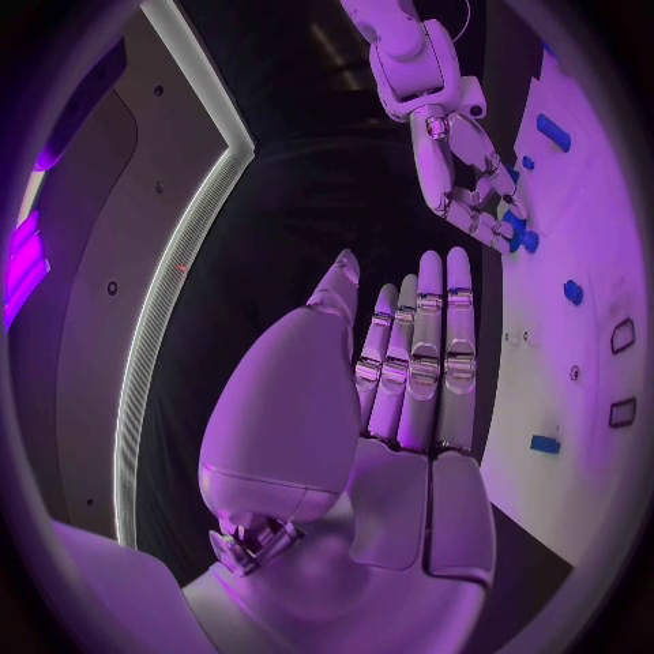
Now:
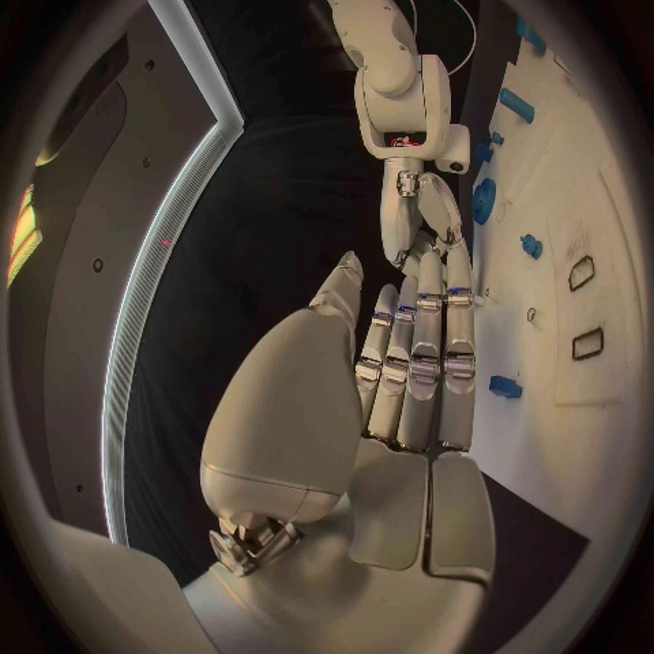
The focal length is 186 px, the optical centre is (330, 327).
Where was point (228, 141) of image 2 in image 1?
[239, 165]
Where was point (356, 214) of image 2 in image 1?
[372, 238]
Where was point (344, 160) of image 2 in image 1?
[357, 181]
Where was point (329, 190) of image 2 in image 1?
[343, 213]
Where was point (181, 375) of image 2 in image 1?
[196, 402]
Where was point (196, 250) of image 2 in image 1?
[210, 275]
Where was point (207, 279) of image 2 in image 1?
[221, 306]
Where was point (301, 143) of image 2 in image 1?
[313, 166]
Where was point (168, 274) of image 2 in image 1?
[182, 299]
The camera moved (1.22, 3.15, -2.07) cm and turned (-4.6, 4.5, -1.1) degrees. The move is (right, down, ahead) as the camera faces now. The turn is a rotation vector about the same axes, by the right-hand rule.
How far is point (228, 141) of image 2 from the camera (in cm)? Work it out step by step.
Match in image 1: (239, 165)
Lens distortion: too large to triangulate
Depth by eye: about 99.2 cm
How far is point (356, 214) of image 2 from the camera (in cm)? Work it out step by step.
Match in image 1: (372, 238)
Lens distortion: too large to triangulate
Depth by eye: about 64.9 cm
